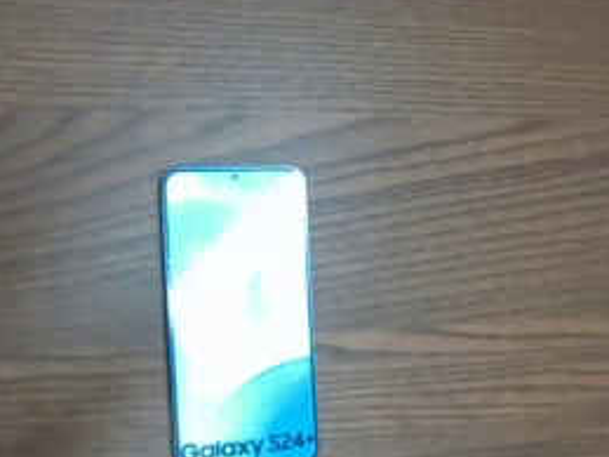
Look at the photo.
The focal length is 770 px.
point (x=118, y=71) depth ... 40.0 centimetres
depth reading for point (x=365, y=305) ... 42.5 centimetres
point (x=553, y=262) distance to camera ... 46.0 centimetres
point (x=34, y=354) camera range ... 37.7 centimetres
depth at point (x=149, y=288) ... 39.4 centimetres
